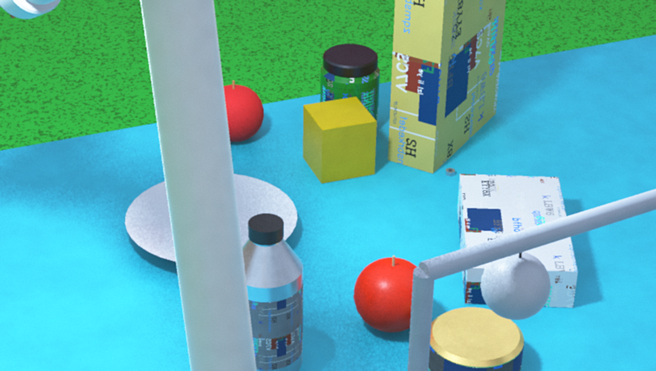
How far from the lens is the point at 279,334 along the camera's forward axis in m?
1.18

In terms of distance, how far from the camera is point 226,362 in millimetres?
870

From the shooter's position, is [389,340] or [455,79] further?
[455,79]

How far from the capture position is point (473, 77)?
153.9 centimetres

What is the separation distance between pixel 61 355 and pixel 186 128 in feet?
1.58

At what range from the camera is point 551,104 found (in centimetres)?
166.1

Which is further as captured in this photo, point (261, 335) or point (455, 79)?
point (455, 79)

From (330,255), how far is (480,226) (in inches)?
6.01

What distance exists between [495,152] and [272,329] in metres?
0.48

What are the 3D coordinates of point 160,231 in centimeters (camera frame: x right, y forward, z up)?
(-17.0, 139.6, -4.7)

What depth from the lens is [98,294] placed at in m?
1.31

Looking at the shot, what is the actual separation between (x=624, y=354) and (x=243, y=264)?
0.51 m

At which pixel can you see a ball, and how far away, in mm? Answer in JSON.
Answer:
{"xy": [516, 286], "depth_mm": 829}

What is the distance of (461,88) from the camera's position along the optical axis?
4.978 feet

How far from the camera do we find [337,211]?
1445mm

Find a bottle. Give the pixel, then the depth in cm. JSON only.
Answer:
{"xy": [274, 295], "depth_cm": 115.3}

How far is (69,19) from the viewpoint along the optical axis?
146.14 inches

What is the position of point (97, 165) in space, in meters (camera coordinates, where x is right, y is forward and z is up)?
(-0.254, 1.518, 0.022)

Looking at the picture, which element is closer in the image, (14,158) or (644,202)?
(644,202)
